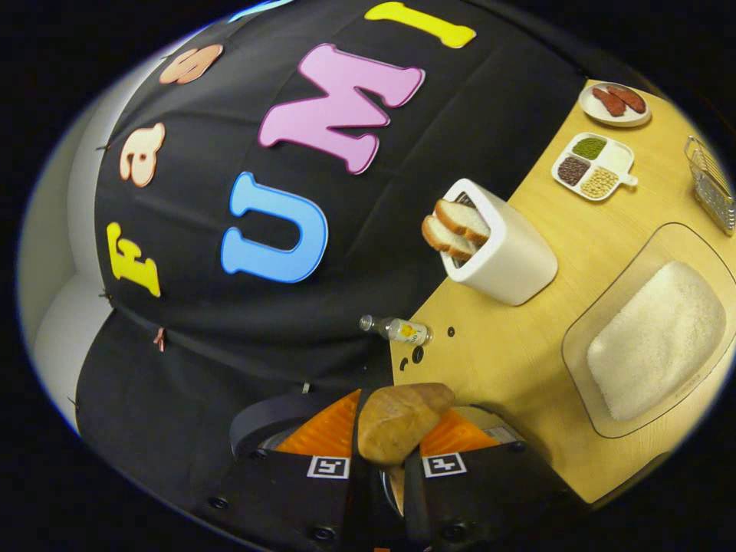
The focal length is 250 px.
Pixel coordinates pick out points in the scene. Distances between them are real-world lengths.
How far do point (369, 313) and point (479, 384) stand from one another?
0.43 meters

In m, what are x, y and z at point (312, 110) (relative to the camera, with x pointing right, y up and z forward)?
(-0.130, 0.414, 0.420)

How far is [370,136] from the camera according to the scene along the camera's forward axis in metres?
0.46

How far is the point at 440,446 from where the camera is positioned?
0.226ft

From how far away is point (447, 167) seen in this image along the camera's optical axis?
0.51 m

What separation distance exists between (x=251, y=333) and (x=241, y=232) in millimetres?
394

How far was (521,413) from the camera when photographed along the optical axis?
0.28m

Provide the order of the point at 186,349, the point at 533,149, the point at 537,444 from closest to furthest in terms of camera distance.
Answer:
the point at 537,444, the point at 533,149, the point at 186,349

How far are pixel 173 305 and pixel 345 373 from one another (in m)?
0.71

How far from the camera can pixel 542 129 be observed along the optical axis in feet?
1.38

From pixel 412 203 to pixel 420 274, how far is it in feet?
0.79

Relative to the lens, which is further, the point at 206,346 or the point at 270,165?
the point at 206,346

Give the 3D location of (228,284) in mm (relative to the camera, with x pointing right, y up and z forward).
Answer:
(-432, -25, 674)

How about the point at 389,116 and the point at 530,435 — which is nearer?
the point at 530,435

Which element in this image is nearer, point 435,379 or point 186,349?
point 435,379

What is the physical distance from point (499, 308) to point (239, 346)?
2.711 feet

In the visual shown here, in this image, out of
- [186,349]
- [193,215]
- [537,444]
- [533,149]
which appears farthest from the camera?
[186,349]

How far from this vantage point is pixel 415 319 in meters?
0.74

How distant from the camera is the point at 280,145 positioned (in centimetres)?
46.7

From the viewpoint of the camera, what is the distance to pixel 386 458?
67mm

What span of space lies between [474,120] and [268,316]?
2.818 feet

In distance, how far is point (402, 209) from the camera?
572mm

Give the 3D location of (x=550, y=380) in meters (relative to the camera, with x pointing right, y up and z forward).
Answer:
(0.270, -0.177, 0.262)
